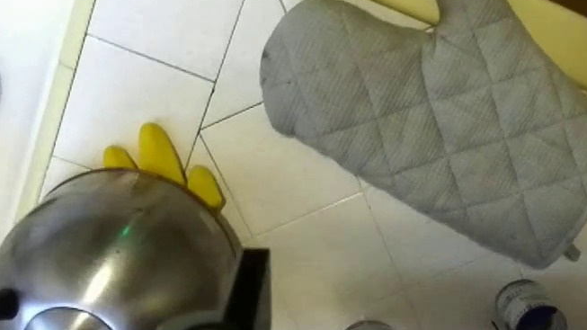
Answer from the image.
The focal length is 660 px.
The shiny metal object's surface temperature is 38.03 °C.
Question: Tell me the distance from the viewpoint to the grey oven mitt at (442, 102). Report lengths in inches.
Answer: 20.6

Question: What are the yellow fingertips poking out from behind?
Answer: They are poking out from behind the shiny rounded metal object.

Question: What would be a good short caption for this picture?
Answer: Kitchen items on pale tiles

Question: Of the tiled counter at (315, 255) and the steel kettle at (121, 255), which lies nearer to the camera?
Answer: steel kettle

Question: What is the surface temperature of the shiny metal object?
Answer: Its surface temperature is 38.03 °C.

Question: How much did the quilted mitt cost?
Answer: Can't tell from the photo.

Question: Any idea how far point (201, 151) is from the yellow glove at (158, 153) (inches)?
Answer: 1.5

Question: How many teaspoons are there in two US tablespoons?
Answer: There are six teaspoons in two US tablespoons.

